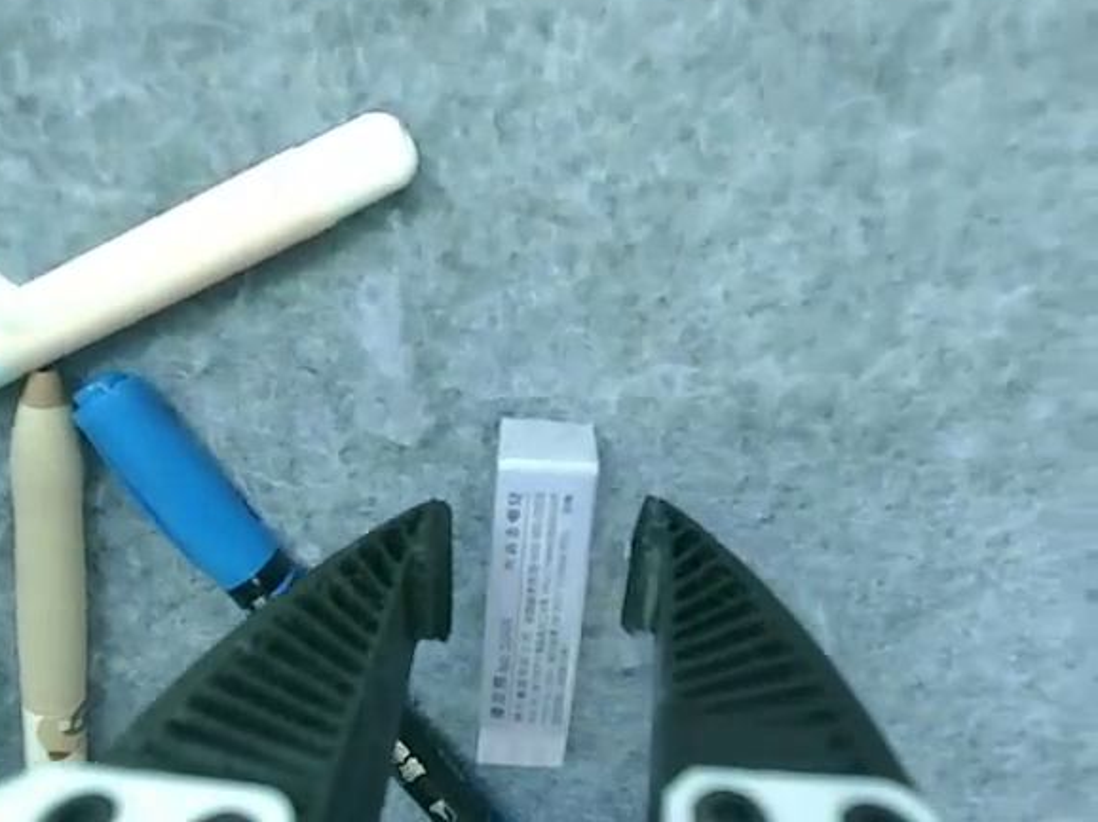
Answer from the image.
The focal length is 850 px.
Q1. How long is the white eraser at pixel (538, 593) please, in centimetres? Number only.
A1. 6.1

